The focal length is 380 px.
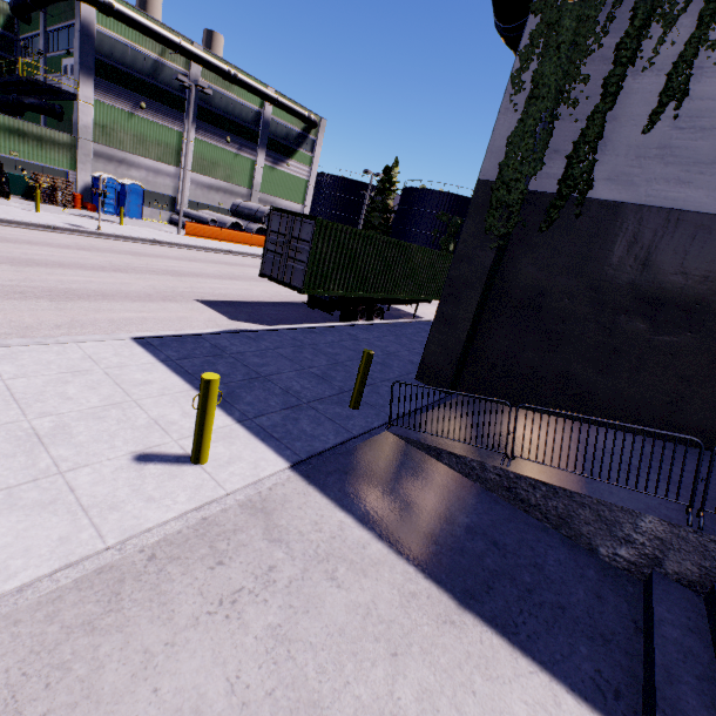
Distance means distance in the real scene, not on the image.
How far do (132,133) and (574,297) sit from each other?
3668cm

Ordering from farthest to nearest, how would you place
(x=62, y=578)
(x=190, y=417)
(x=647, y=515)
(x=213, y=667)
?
1. (x=190, y=417)
2. (x=647, y=515)
3. (x=62, y=578)
4. (x=213, y=667)

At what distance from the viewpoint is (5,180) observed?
78.5 feet

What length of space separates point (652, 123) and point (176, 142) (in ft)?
123

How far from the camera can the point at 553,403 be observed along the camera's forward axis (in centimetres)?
838

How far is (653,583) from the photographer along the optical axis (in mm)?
4452

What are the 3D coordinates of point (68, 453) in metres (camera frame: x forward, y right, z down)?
(4.35, -3.37, 1.11)

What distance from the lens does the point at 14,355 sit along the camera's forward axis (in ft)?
20.0

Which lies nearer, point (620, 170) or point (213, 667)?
point (213, 667)

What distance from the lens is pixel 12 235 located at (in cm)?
1537

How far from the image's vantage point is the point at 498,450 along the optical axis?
5948 mm

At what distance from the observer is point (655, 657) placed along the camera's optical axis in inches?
139

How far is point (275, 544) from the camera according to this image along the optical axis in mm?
3942

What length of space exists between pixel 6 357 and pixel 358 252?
10137 millimetres

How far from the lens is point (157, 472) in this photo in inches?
174

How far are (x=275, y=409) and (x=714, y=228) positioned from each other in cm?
825

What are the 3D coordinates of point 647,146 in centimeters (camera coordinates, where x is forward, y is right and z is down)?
(695, 535, -393)

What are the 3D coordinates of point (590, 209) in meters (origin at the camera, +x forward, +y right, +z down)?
(7.58, 4.69, -3.00)

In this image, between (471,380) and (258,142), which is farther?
(258,142)

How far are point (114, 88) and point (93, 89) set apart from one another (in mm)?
1621

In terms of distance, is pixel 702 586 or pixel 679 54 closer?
pixel 702 586

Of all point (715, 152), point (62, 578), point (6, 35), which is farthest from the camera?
point (6, 35)

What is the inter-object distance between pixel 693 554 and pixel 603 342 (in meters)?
4.31
